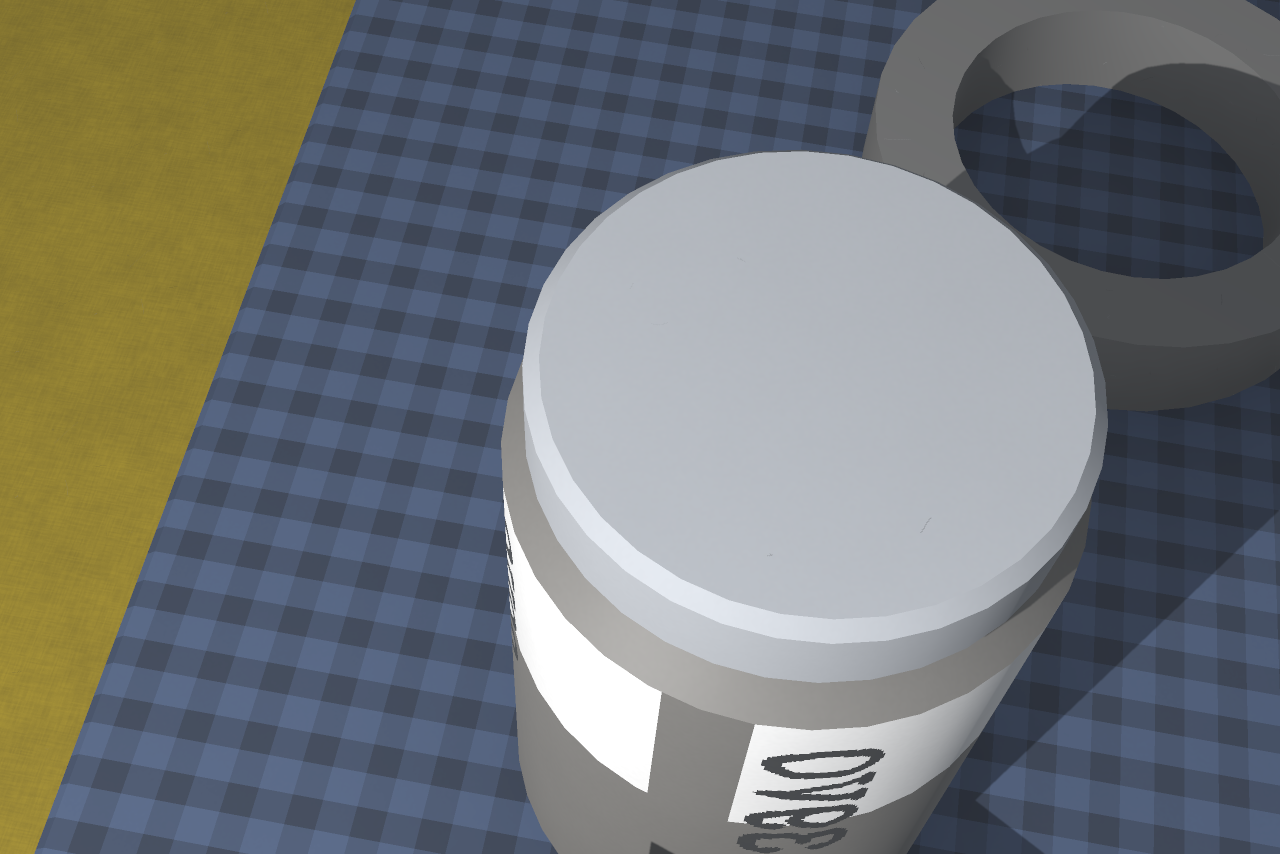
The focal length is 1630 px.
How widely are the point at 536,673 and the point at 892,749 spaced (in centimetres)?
5.2

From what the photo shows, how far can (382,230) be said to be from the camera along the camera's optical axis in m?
0.360

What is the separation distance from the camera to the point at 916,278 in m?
0.202

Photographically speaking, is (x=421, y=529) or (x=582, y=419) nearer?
(x=582, y=419)

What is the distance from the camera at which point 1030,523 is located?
184mm

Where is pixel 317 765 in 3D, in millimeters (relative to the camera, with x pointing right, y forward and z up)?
(-59, 296, -62)

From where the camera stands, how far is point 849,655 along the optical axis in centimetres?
18.1

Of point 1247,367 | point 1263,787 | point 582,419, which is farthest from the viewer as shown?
point 1247,367

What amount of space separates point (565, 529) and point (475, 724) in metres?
0.122

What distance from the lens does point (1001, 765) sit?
0.302 meters

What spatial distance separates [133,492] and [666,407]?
124.6 cm

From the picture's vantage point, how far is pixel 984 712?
0.700ft

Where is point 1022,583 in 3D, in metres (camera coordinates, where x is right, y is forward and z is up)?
(0.043, 0.182, -0.018)

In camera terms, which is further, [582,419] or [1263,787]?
[1263,787]

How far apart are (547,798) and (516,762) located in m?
0.032

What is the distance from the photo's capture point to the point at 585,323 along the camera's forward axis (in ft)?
0.643

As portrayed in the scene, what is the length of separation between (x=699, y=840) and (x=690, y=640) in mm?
58

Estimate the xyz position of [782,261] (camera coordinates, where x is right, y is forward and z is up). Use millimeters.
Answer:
(18, 202, 21)

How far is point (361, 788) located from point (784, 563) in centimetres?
14.1

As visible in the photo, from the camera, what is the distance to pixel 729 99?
1.262 ft

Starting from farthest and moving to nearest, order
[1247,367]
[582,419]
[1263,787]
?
[1247,367]
[1263,787]
[582,419]

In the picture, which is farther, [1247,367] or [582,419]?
[1247,367]

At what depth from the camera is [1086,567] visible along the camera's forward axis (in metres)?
0.324
